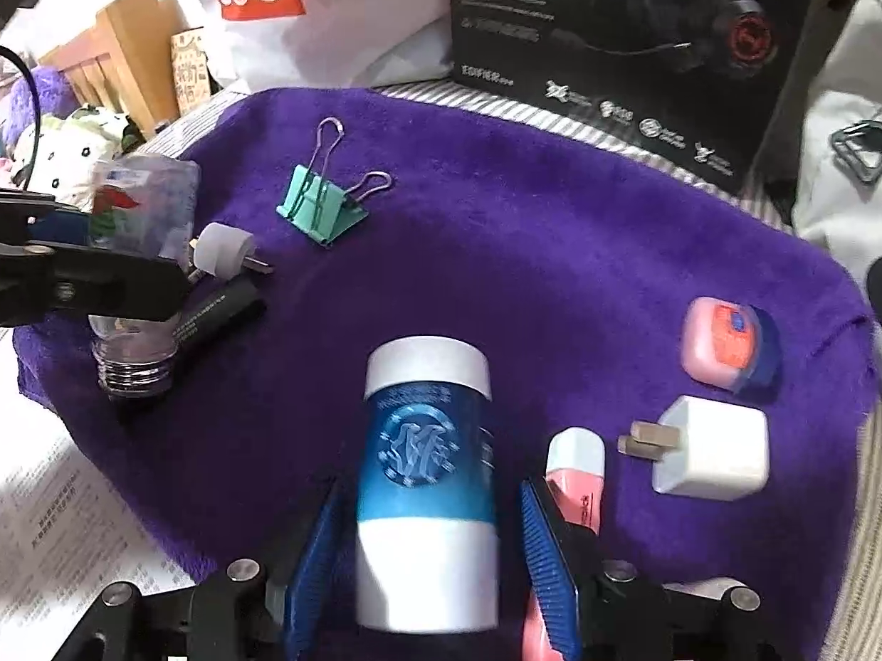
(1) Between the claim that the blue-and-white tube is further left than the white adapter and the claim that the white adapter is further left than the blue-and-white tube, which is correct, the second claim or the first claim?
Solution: The second claim
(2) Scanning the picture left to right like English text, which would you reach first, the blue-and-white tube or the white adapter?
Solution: The white adapter
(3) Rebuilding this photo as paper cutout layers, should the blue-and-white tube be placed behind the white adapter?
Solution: No
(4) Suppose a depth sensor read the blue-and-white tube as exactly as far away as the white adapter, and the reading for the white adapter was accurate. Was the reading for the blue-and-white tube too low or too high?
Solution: Too high
